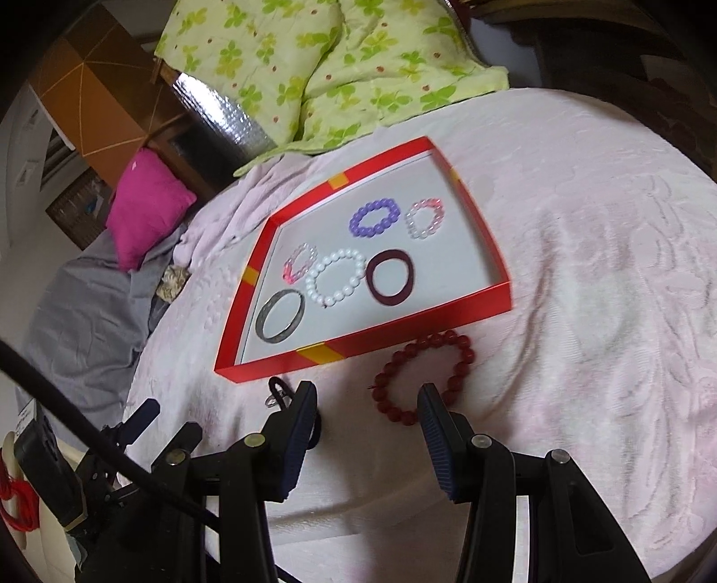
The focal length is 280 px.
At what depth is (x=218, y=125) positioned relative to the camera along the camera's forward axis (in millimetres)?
778

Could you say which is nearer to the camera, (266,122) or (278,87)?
(278,87)

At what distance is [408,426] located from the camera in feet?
0.505

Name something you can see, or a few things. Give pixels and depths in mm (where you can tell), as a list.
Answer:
- shallow red tray (381, 332): 174 mm
- red bead bracelet (426, 376)

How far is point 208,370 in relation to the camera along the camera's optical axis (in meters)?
0.308

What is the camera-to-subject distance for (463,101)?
0.427 m

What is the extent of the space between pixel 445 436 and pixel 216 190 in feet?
3.663

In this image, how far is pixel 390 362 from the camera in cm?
18.4

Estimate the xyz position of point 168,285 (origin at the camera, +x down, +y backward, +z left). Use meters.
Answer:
(-0.086, -0.623, 0.543)

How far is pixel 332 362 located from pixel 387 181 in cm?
23.4

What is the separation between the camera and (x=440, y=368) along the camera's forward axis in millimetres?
164

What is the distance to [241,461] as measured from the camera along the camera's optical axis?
6.6cm

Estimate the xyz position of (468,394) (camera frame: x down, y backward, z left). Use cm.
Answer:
(4.5, -14.6, -6.0)

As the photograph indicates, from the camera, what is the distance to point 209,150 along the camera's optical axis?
32.86 inches

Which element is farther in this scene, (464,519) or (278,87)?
(278,87)

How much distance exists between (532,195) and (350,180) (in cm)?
23.7

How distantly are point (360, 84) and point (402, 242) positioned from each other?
26.21 inches

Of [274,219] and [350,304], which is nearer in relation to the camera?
[350,304]
